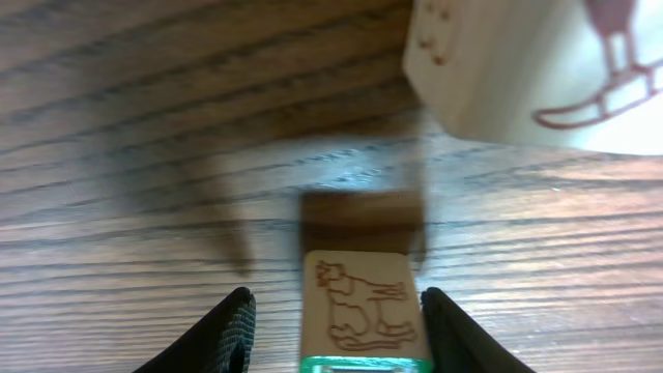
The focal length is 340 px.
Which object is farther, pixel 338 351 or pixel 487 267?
pixel 487 267

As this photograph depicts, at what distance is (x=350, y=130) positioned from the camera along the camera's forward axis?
7.3cm

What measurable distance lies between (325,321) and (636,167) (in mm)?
82

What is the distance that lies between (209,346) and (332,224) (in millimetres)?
40

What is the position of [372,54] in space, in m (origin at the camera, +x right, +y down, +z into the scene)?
(0.007, -0.025, 0.063)

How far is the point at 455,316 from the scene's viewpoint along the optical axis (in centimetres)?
7.4

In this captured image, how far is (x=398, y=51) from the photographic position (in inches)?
2.49

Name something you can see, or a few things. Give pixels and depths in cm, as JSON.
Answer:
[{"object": "rocking-horse drawing", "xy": [612, 79], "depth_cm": 3.6}]

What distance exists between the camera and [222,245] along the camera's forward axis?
0.308 feet

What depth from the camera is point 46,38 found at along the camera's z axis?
6.2cm

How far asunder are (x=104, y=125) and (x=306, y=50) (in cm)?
4.7

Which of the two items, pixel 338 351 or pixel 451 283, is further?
pixel 451 283

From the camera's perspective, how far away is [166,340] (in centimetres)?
12.4

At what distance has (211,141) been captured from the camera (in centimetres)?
7.4

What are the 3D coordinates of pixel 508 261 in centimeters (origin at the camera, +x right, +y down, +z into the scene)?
(5.1, 2.2, 9.8)

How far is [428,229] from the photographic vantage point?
3.57 inches

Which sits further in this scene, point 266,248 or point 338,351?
point 266,248

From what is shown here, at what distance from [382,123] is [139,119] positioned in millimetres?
52
